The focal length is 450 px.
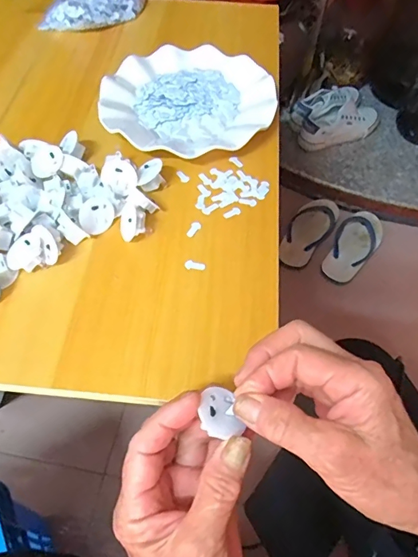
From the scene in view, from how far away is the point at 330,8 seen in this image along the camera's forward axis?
128.6 cm

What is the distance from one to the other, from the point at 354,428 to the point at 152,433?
112 millimetres

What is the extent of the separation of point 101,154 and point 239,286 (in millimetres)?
208

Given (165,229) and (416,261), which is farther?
(416,261)

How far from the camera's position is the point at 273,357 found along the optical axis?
26.9cm

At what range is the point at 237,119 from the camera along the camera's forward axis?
18.96 inches

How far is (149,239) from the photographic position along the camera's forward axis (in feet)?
1.284

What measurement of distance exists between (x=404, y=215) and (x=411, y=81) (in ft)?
1.373

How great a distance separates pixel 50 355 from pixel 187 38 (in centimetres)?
47.8

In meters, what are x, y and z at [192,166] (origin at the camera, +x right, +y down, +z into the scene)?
(-0.016, -0.111, 0.444)

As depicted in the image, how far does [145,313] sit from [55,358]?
0.240 ft

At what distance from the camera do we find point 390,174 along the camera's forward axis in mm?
1164

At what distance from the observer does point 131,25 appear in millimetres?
610

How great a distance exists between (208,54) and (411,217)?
788 mm

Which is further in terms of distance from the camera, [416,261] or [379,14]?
[379,14]

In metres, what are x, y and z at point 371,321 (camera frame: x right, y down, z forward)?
(0.357, 0.095, 0.979)

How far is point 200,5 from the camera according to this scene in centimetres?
63.6

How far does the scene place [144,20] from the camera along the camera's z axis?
61.9cm

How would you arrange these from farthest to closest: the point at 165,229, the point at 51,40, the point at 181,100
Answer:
the point at 51,40
the point at 181,100
the point at 165,229

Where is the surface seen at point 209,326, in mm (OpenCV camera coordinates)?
(1, 37, 345)

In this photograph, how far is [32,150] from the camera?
0.423 metres

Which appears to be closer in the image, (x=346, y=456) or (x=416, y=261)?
(x=346, y=456)

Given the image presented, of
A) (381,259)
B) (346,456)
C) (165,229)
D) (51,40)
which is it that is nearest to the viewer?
(346,456)
